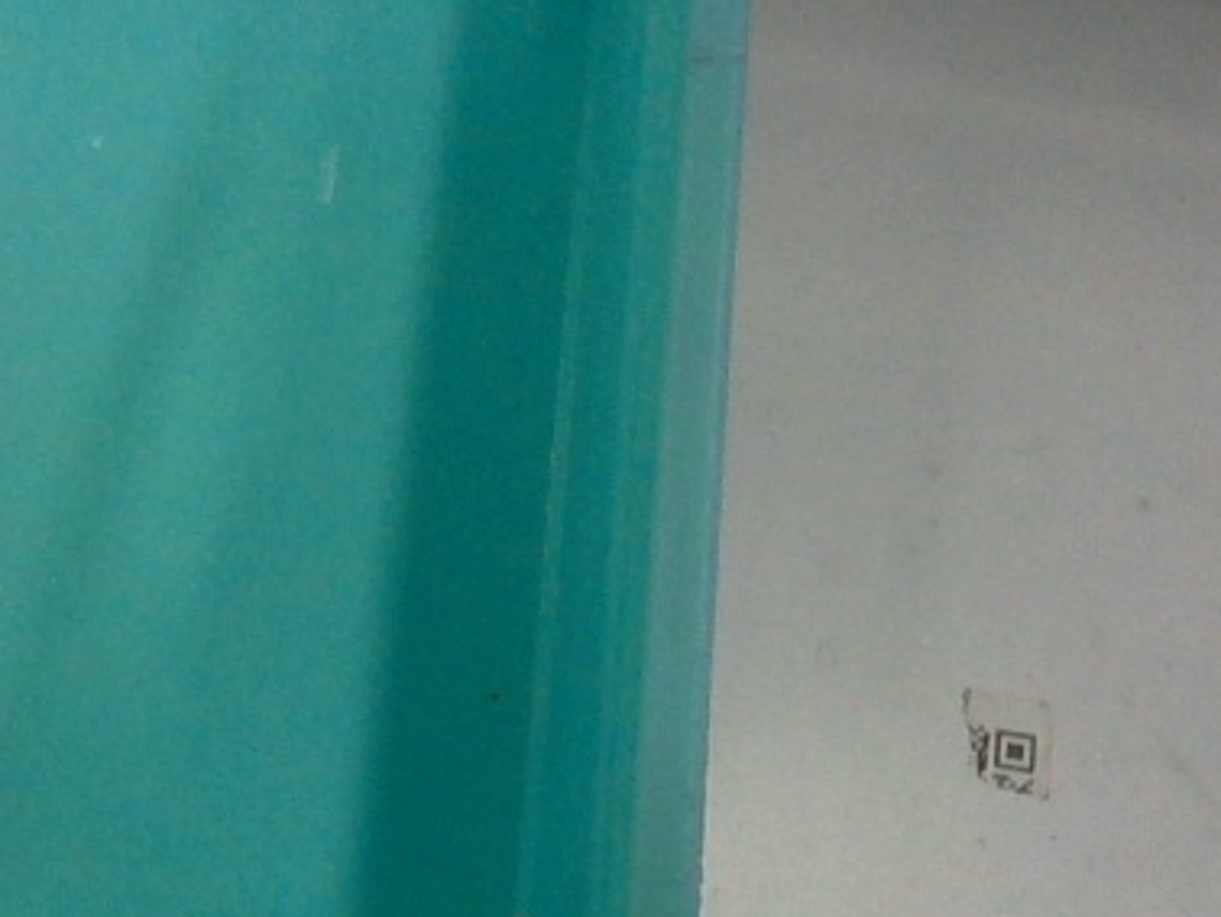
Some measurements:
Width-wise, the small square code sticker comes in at 0.6 inches.
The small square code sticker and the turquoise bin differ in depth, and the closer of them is the turquoise bin.
